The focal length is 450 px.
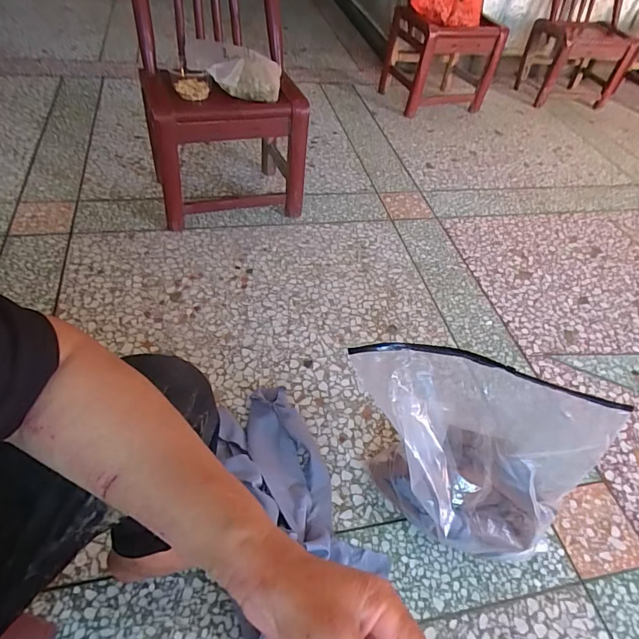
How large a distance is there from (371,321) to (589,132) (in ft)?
5.027

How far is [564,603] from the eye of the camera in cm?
71.6

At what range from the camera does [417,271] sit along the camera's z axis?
47.88 inches

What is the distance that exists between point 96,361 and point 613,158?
81.28 inches

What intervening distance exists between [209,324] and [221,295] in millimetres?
93

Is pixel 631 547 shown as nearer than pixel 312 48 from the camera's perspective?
Yes

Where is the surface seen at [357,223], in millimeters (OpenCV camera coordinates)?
(111, -282, 1318)

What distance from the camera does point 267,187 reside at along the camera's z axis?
55.13 inches

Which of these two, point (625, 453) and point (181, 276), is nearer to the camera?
point (625, 453)

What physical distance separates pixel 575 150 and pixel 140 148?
5.332ft

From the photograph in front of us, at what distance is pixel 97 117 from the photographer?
1570mm

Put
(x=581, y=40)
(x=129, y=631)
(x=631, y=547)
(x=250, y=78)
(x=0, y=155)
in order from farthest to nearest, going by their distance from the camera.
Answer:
(x=581, y=40) → (x=0, y=155) → (x=250, y=78) → (x=631, y=547) → (x=129, y=631)

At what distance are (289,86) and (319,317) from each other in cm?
58.0

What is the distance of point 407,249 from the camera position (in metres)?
1.273

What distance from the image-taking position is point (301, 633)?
229mm

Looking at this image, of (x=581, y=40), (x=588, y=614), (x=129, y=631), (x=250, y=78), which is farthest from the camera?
(x=581, y=40)

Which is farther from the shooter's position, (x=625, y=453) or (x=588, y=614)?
(x=625, y=453)

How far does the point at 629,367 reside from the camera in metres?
1.060

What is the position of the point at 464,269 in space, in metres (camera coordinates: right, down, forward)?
(0.395, -0.136, 1.229)

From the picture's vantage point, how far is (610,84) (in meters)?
2.084

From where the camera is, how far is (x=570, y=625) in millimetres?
696

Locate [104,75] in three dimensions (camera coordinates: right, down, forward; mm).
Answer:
(-822, -933, 1720)

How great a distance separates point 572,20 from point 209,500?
256.6 centimetres
